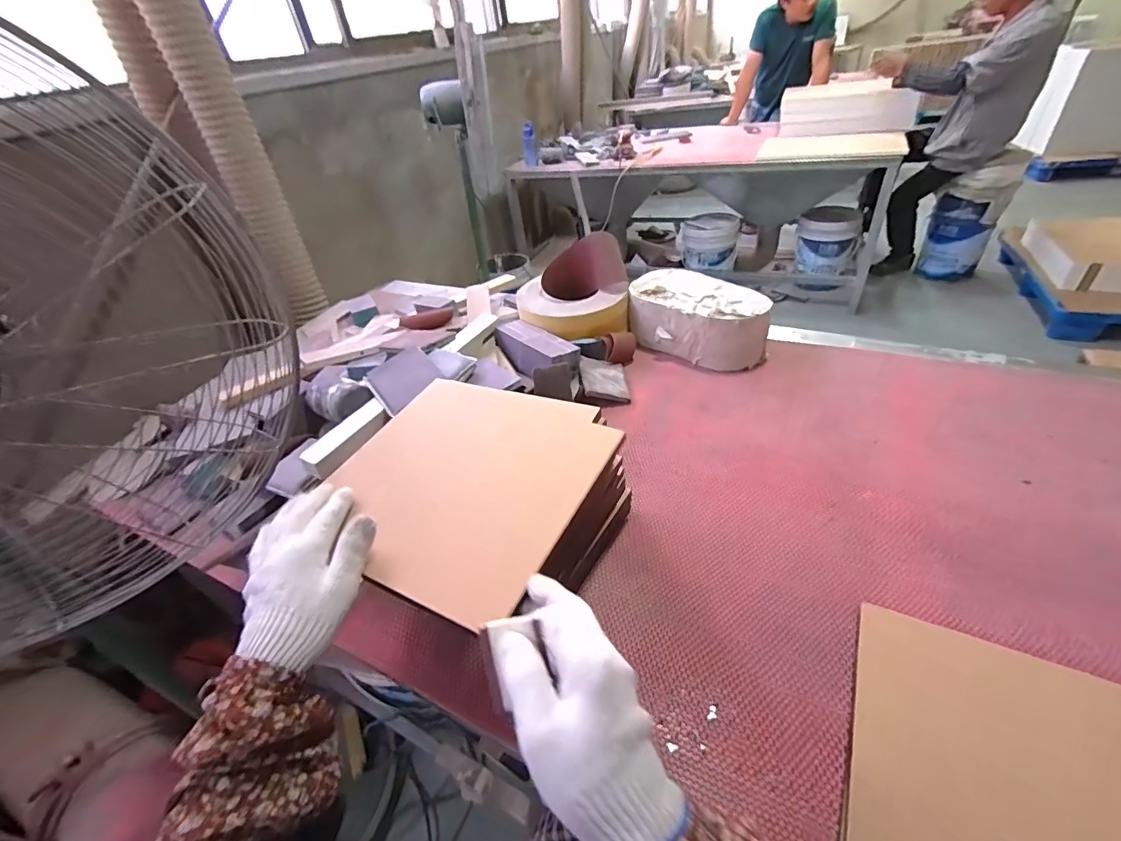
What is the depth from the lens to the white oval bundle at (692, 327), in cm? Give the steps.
Opposite edges: (629, 289), (768, 332)
Actual size across the line of sight: about 30.5 cm
Size in pixels = sqrt((768 - 629)^2 + (332 - 289)^2) = 145 px
Focal length: about 480 px
Distance from the camera = focal length * actual size / size in pixels = 480 * 30.5 / 145 = 101.0 cm
